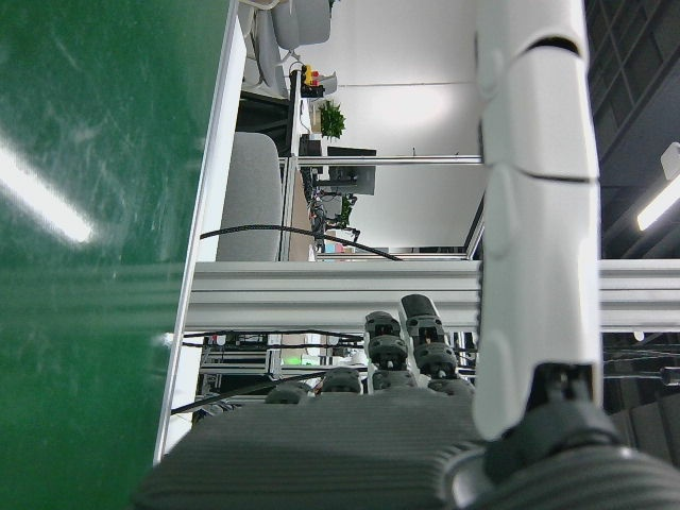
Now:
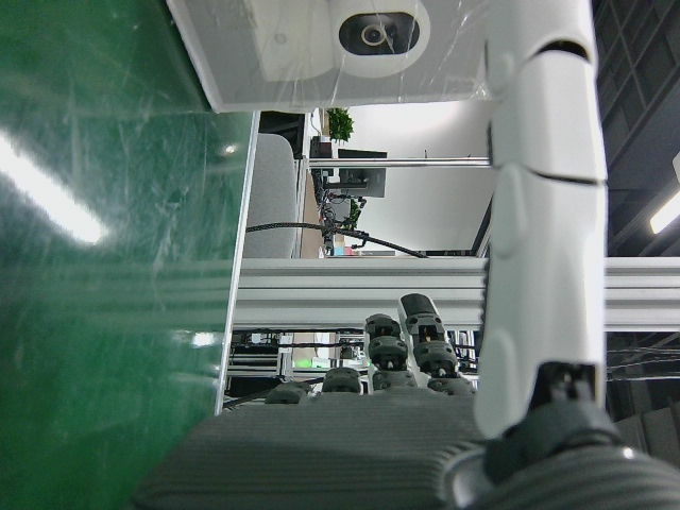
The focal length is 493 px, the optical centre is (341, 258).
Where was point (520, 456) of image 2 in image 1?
on the gripper
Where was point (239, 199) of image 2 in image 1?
[193, 203]
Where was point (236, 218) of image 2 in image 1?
[189, 221]
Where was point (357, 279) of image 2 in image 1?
[320, 280]
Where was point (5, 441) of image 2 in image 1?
out of view
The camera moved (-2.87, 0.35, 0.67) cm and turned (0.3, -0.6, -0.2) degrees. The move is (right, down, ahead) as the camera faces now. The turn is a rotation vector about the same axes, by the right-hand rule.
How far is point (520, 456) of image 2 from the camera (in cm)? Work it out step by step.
In image 1: it moves with the camera, so can't triangulate
Depth by eye ≈ 6.4 cm
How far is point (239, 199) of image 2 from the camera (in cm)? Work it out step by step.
In image 1: (193, 203)
Lens distortion: small
Without the rotation = (193, 203) rotated by (-0.3, 0.6, 0.2) degrees = (199, 205)
Parallax in x = 199 - 239 = -40 px
Pixels from centre = 199 - 341 = -142 px
Depth = (focal length · move right - pixels from centre · move ahead) / parallax = (493 · (-2.87) - (-142) · 0.67) / (-40) = (-1414.91 - (-95.14)) / (-40) = -1319.77 / (-40) = 33.0 cm
